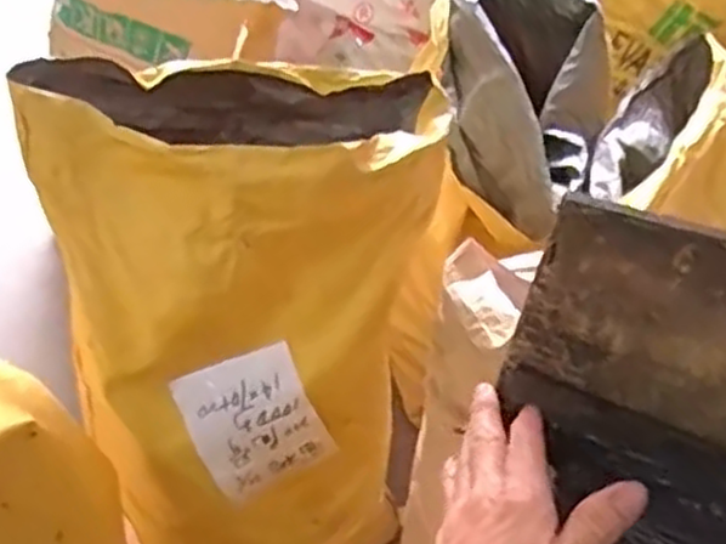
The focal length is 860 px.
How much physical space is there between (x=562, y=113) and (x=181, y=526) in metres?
0.71

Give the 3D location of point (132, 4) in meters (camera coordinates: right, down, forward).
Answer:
(-0.356, -0.412, 1.291)

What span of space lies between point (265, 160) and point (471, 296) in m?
0.24

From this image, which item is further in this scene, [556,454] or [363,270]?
[363,270]

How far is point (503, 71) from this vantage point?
1107 mm

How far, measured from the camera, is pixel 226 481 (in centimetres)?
89.9

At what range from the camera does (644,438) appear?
1.510ft

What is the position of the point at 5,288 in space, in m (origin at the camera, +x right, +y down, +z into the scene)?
(-0.779, 0.036, 1.774)

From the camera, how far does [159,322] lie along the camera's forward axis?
0.81m

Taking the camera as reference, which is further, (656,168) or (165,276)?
(656,168)

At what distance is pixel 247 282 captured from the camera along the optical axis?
31.67 inches

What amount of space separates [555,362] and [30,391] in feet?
1.65

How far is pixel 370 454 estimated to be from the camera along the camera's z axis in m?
0.99

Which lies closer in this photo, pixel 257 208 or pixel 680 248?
pixel 680 248

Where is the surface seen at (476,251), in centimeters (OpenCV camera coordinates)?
(10.3, -1.8, 83.5)

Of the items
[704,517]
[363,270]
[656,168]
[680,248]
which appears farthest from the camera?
[656,168]

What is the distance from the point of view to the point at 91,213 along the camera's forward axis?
2.610 feet

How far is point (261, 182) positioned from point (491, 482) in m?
0.39

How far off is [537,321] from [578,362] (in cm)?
3.1

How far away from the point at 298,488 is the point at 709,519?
59.9 centimetres

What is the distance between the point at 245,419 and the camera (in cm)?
86.2

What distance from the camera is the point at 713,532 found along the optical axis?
1.458 ft

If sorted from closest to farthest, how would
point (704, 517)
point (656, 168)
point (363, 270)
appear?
1. point (704, 517)
2. point (363, 270)
3. point (656, 168)
